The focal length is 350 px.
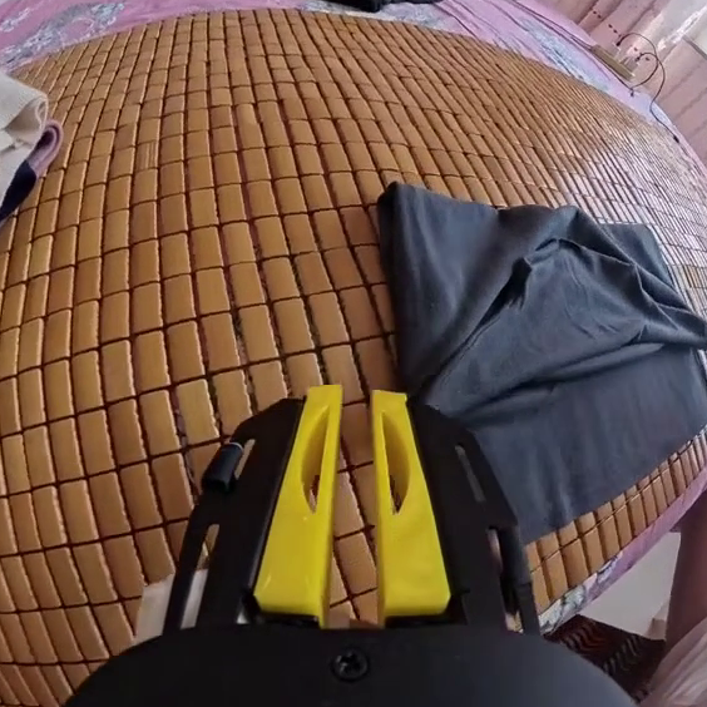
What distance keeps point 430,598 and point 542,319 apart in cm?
28.1

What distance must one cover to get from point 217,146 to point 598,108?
814 mm

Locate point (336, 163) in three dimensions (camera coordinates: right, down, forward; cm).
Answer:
(-1.6, -17.0, 29.2)

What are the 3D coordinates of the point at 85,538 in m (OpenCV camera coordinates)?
(-0.168, 0.110, 0.162)

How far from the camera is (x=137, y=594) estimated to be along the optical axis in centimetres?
15.9

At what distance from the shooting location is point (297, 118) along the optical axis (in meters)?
0.305

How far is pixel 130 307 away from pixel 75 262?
7.4cm

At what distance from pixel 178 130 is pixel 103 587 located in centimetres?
37.0

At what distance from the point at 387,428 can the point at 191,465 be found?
5.71 inches

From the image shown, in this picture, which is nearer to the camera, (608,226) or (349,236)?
(349,236)

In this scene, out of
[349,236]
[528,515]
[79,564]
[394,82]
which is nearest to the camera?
[79,564]

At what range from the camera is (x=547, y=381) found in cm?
26.4

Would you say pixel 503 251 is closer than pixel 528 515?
No

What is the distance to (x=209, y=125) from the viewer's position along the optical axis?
0.284m

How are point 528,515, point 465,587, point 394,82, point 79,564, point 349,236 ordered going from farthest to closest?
point 394,82
point 349,236
point 528,515
point 79,564
point 465,587

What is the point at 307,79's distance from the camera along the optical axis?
33.7 cm

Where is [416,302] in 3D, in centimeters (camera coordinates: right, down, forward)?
(4.6, -3.7, 25.3)

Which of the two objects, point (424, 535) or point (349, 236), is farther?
point (349, 236)

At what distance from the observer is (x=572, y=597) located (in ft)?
0.705

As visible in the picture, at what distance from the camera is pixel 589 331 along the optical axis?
0.958ft

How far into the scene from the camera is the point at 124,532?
0.558 ft

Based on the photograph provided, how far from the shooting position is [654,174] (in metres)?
0.529

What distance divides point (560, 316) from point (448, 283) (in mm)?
117
